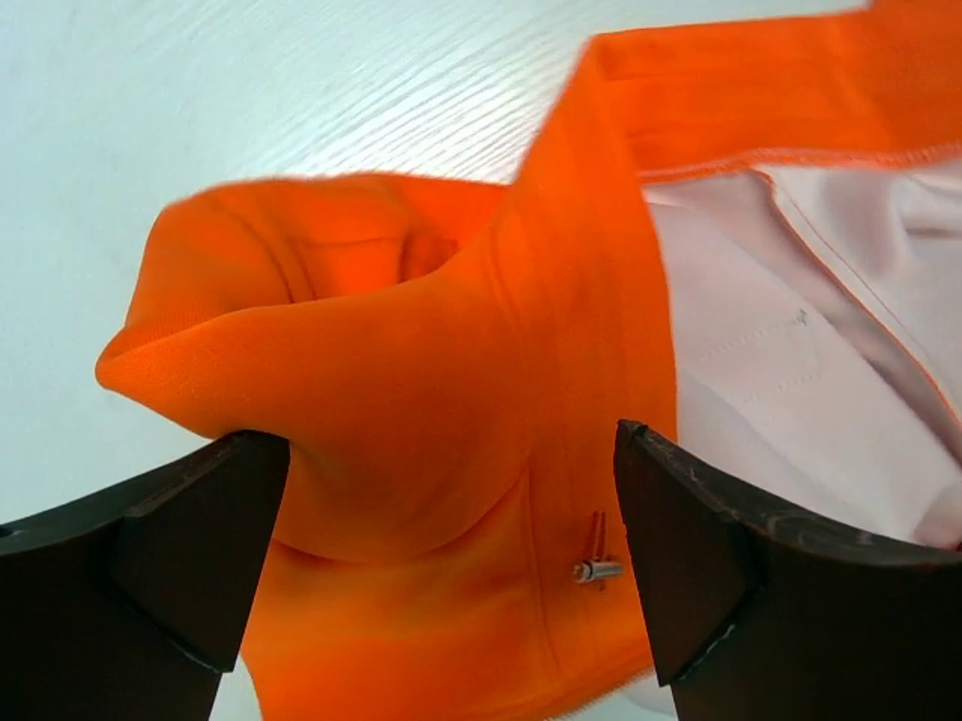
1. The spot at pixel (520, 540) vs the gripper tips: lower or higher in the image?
Lower.
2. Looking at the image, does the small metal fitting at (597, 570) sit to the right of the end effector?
Yes.
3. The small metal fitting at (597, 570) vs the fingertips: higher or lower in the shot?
Lower.
